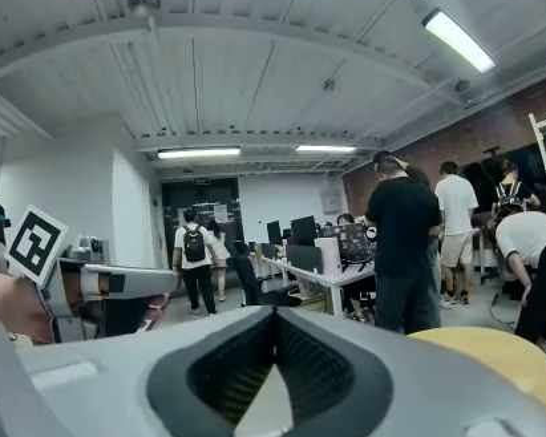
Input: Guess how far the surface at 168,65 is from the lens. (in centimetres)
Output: 152.7 centimetres
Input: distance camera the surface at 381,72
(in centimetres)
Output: 193.4 centimetres
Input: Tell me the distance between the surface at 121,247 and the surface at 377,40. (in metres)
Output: 3.599 metres
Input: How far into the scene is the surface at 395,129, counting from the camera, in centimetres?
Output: 358.0 centimetres
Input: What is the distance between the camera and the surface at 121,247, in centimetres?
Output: 204.5 centimetres
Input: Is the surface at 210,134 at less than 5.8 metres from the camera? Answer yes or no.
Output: yes
